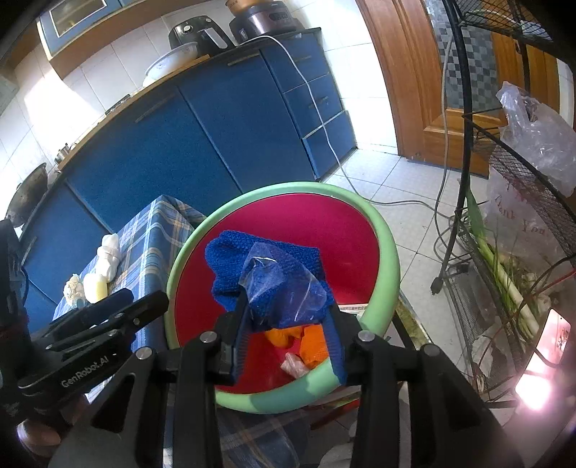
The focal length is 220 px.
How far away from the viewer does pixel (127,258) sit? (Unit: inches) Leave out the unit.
11.0
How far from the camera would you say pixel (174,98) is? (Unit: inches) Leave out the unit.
21.4
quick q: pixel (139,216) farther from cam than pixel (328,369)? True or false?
true
